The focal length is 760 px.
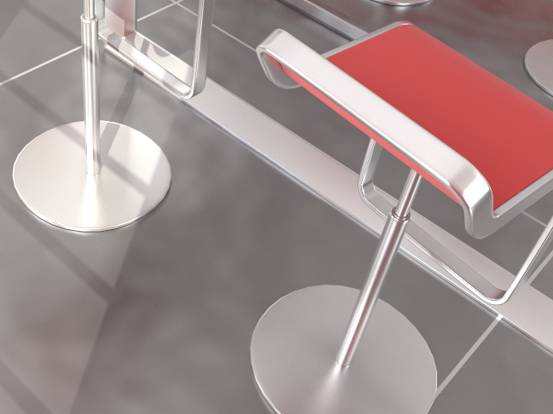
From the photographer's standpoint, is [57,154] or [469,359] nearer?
[469,359]

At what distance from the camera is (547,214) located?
2.17 metres

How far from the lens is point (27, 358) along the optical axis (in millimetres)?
1597

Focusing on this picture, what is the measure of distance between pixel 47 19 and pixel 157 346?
134 cm

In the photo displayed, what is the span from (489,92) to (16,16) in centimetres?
178

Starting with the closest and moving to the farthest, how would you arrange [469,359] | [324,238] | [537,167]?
1. [537,167]
2. [469,359]
3. [324,238]

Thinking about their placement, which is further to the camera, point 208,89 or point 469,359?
point 208,89

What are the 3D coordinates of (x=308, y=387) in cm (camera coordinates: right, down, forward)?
(7, 39, 165)

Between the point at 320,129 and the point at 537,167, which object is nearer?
the point at 537,167

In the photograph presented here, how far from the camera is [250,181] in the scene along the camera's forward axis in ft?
6.84

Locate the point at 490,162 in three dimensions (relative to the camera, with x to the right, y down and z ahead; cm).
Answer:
(31, -6, 111)

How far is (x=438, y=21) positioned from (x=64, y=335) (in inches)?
73.1

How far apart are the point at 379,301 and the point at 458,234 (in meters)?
0.36

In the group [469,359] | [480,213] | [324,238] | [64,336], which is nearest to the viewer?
[480,213]

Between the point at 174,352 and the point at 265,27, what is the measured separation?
1.36 meters

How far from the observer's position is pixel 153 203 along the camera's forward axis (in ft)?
6.41

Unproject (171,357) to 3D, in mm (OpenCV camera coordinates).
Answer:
(-231, 331, 1657)

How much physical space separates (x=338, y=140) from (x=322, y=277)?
1.74 ft

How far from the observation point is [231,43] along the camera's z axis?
2.54 meters

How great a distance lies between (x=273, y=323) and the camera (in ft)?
5.74

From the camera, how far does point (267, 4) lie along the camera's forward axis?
2739mm

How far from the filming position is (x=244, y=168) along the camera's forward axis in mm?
2114

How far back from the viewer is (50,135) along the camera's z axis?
207 cm
